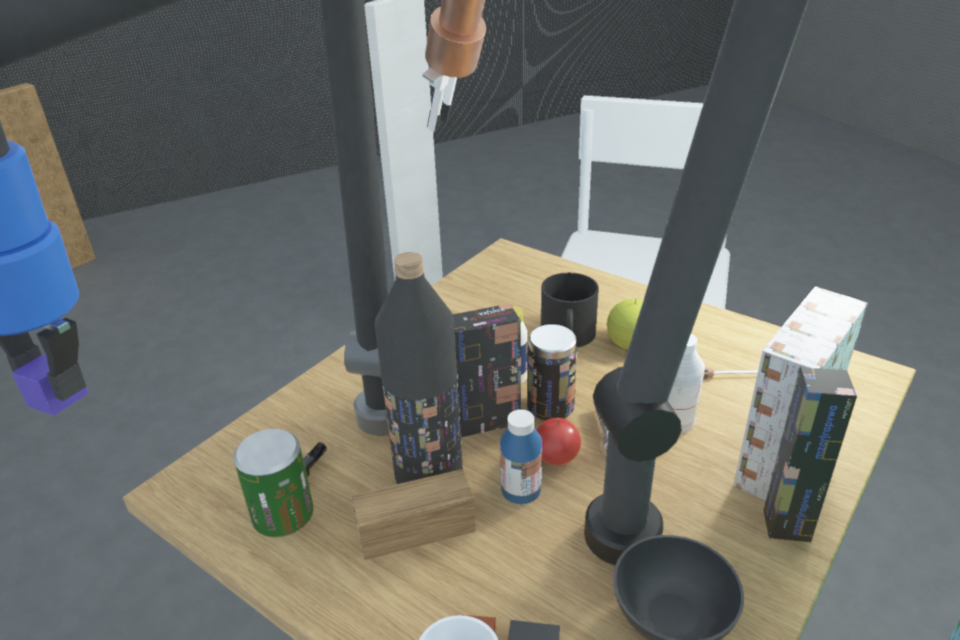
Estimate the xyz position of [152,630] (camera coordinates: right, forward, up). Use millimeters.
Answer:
(-724, 1693, -687)

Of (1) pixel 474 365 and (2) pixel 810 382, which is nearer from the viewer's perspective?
(2) pixel 810 382

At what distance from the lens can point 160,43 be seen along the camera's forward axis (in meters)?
3.23

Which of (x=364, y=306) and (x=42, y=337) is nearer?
(x=42, y=337)

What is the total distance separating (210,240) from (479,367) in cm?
255.8

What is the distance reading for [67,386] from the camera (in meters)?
0.59

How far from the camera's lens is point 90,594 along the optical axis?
1.78 meters

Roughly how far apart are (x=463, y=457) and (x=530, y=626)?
0.29 m

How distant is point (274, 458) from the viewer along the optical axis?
0.85 meters

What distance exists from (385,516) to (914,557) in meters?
1.50

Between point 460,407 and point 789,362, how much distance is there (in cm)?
40.6

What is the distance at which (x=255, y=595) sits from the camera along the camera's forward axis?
0.83 m

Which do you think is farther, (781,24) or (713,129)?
(713,129)

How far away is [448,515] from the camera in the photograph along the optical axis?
2.843 feet

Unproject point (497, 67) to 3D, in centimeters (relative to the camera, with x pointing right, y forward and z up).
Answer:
(9.2, 401.8, 132.6)

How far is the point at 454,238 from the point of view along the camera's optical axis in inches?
125.04

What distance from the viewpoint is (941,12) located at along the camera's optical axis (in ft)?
11.50
